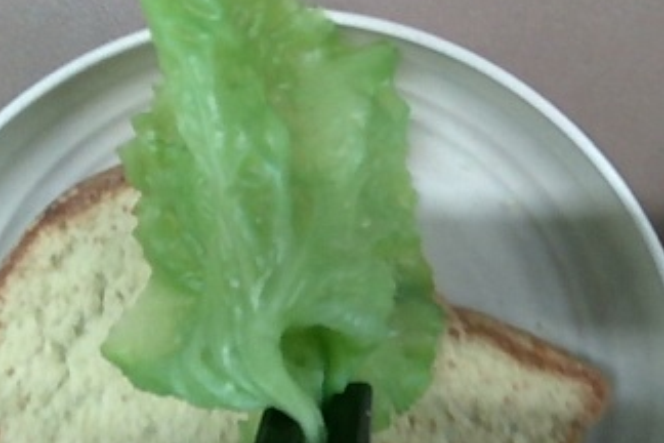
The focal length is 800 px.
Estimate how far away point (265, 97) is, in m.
0.139
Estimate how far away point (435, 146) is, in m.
0.203
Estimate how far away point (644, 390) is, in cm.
19.6
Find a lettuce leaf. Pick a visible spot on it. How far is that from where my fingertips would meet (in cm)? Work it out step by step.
Where the fingertips would meet: at (323, 431), depth ≈ 16.4 cm
Lettuce leaf: at (292, 288), depth ≈ 13.4 cm
Ahead = object depth - fingertip depth = 13.4 - 16.4 = -3.0 cm
Right of the fingertips ≈ -0.3 cm
Down from the fingertips ≈ -3.5 cm
Distance = √(ahead² + right² + down²) = √((-3.0)² + (-0.3)² + (-3.5)²) = 4.6 cm
